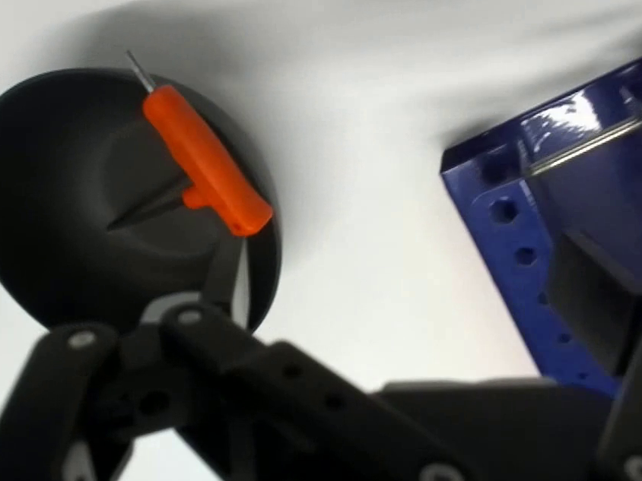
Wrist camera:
Where in the image can you see a black bowl?
Answer: (52,222)
I need the actual distance from the point at (99,355) to the point at (252,8), not the on-screen one.
Answer: Approximately 0.263 m
